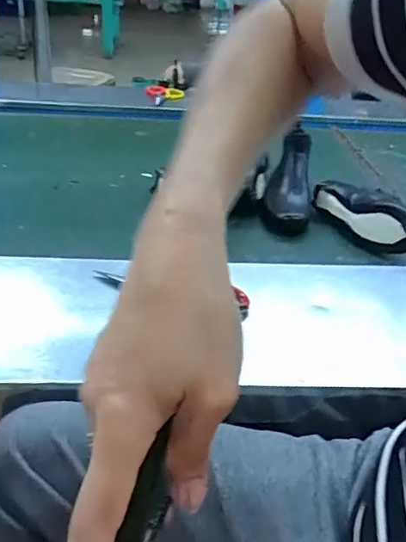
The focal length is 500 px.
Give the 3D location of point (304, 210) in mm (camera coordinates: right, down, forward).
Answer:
(173, -105, 863)

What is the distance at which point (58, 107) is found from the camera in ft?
4.279

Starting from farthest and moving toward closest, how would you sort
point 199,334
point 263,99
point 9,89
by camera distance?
point 9,89 → point 263,99 → point 199,334

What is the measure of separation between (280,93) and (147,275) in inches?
6.64

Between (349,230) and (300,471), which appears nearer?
(300,471)

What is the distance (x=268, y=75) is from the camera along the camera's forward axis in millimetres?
303

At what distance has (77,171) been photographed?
110.7 centimetres

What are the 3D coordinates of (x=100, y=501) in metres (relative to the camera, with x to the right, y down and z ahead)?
(-0.040, 0.090, 0.201)

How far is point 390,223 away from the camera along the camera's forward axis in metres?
0.787

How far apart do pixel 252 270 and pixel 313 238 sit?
0.187 meters

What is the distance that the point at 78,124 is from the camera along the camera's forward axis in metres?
1.234

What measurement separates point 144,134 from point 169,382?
108.9 cm

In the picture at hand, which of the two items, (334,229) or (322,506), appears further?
(334,229)

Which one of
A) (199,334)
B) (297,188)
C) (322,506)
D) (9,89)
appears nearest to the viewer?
(199,334)

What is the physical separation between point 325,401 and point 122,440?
41.1 cm

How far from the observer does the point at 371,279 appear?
2.466ft

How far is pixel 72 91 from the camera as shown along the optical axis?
138.2cm

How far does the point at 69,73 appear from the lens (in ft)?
6.451

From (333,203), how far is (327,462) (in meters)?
0.526

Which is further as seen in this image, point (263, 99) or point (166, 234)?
point (263, 99)

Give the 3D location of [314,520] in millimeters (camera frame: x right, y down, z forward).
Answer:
(86, 191, 402)

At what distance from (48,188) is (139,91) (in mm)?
597

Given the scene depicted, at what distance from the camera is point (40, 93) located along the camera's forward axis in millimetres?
1367
